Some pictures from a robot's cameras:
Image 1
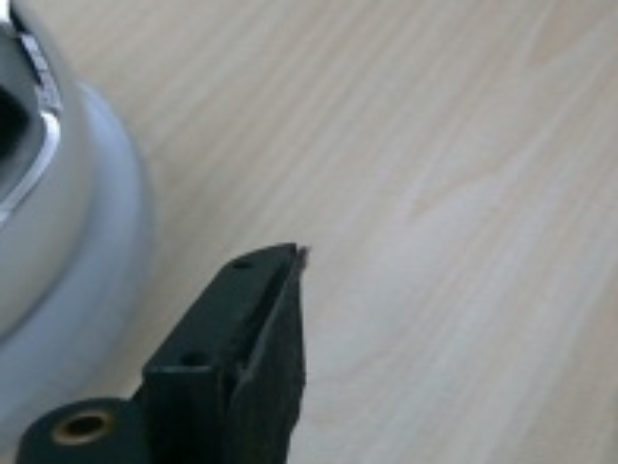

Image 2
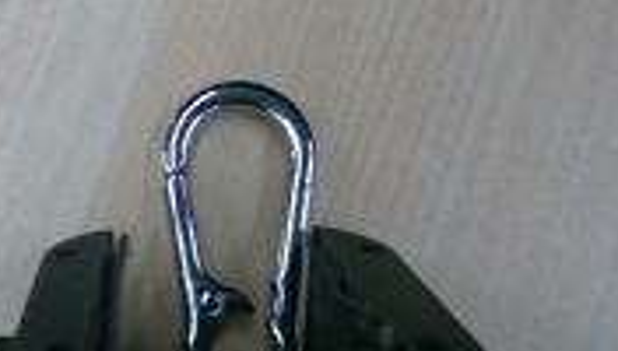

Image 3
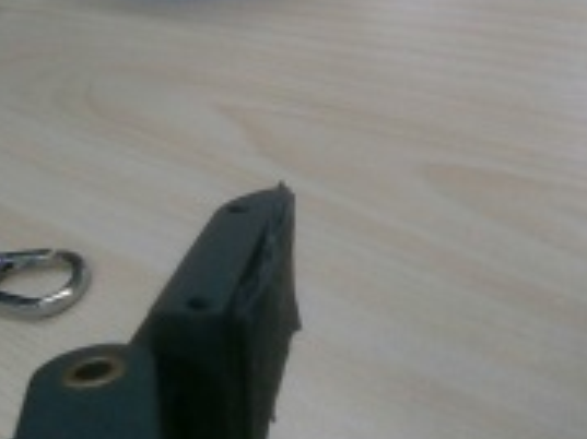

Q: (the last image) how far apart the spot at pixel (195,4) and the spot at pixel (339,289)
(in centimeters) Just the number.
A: 19.5
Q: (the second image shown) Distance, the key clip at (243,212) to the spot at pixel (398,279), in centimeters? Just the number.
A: 4.0
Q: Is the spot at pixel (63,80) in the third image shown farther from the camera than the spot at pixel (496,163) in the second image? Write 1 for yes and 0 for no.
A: 1
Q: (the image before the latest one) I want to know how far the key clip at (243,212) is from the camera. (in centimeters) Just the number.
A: 12.0
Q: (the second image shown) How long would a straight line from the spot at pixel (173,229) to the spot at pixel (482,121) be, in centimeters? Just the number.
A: 5.2
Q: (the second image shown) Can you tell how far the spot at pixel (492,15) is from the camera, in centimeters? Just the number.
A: 13.3
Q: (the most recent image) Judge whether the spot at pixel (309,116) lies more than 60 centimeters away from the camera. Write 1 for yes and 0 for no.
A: 0
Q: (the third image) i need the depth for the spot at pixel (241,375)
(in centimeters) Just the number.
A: 7.5
